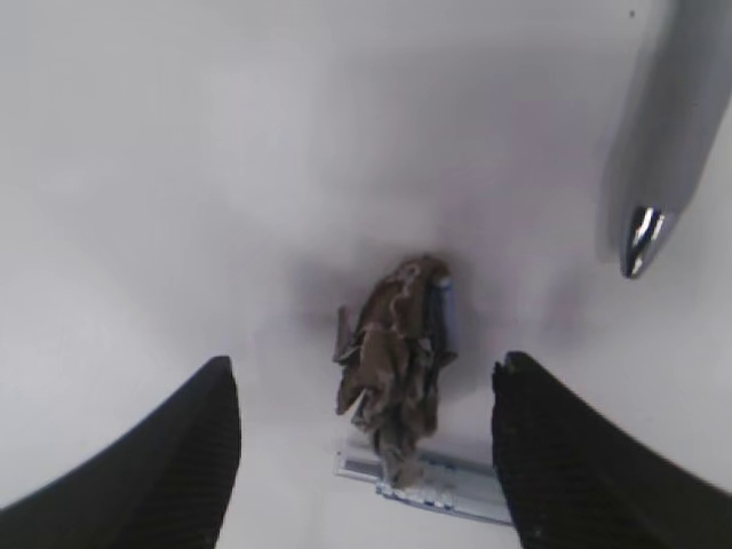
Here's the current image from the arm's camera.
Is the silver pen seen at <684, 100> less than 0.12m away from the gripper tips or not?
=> yes
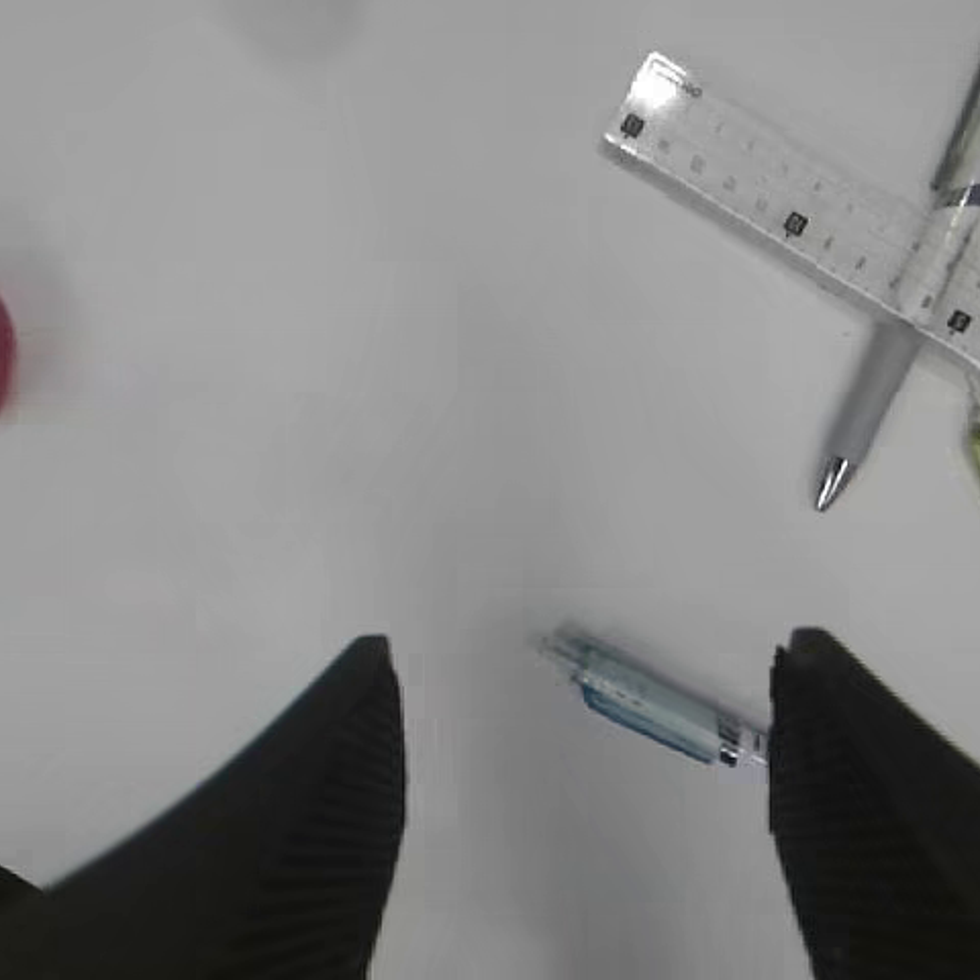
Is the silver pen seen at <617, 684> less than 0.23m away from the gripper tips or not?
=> yes
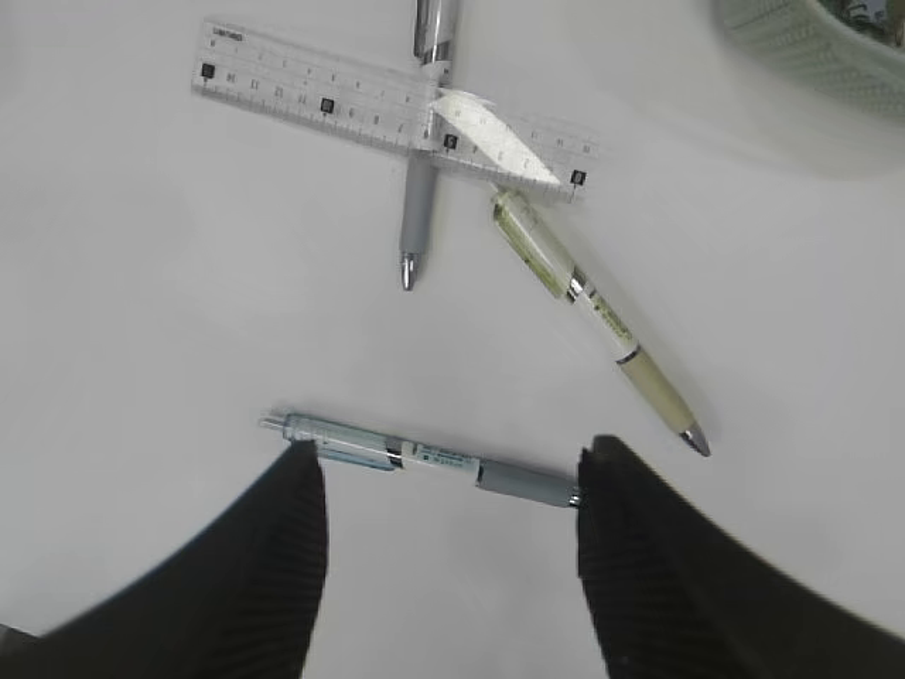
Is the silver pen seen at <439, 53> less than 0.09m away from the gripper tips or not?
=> no
